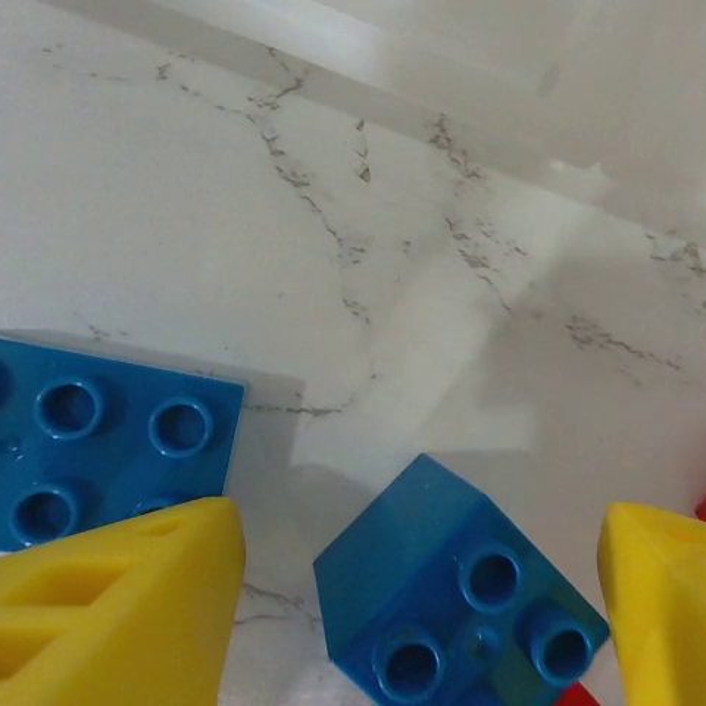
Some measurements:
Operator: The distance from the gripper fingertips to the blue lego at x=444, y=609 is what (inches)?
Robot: 0.7
